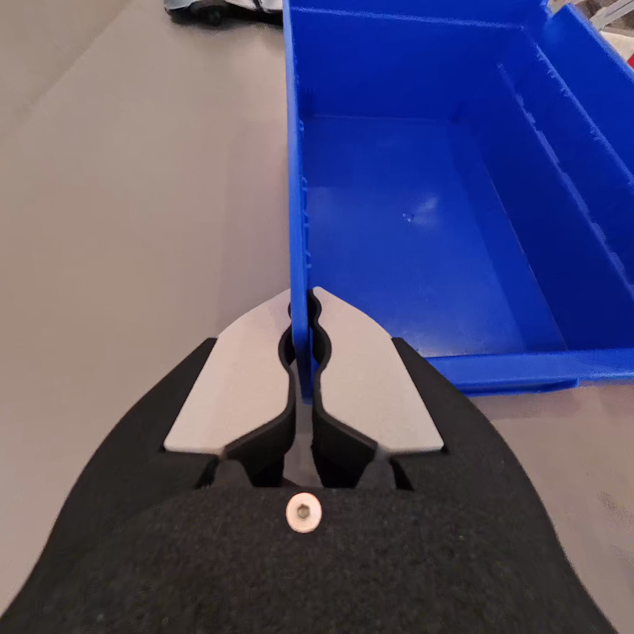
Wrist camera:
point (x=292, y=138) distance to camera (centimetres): 13.5
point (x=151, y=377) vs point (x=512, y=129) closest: point (x=151, y=377)
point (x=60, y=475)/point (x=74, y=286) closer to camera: point (x=60, y=475)
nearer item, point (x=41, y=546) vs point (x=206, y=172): point (x=41, y=546)
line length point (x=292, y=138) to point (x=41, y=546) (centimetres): 23.3
